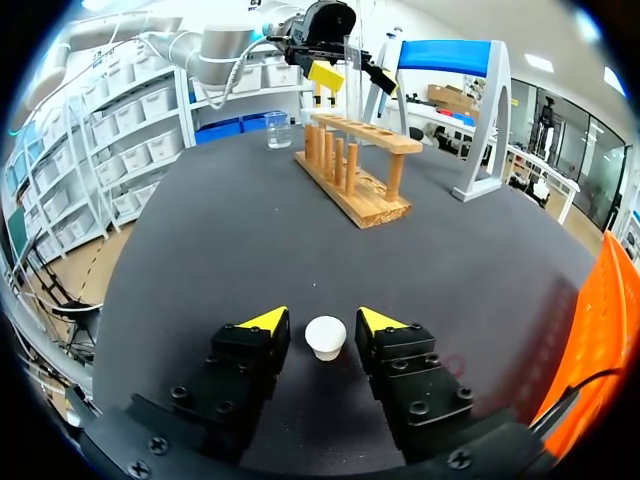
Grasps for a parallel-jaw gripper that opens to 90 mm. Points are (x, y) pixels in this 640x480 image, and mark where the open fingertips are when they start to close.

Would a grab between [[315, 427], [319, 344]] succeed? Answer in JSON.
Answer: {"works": false, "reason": "finger_hits_object"}

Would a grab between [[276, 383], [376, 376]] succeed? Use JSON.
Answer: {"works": false, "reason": "misses"}

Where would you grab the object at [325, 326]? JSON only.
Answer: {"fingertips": [[292, 345], [360, 344]]}

